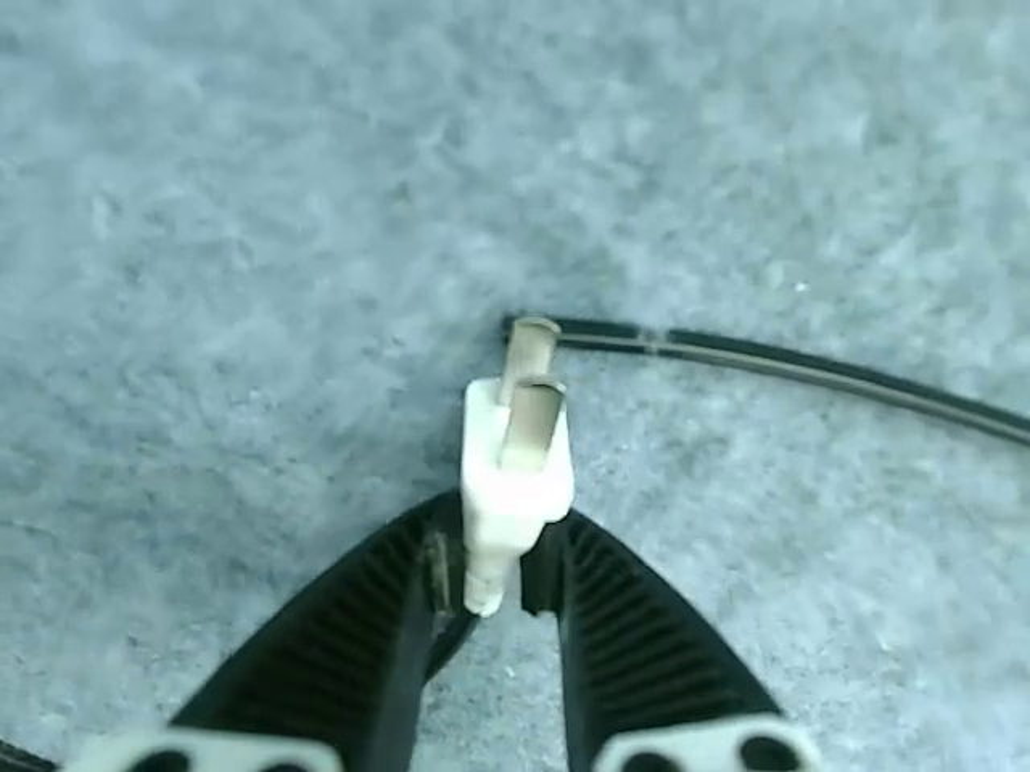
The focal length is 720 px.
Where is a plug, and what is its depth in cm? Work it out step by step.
Location: (517, 454)
Edge pixels: (463, 468), (571, 463)
Size in pixels = sqrt((571 - 463)^2 + (468 - 463)^2) = 108 px
Real size ≈ 1.5 cm
Depth = focal length * real size / size in pixels = 720 * 1.5 / 108 = 10.0 cm
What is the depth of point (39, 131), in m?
0.091
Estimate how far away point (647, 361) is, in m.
0.106
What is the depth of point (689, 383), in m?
0.108
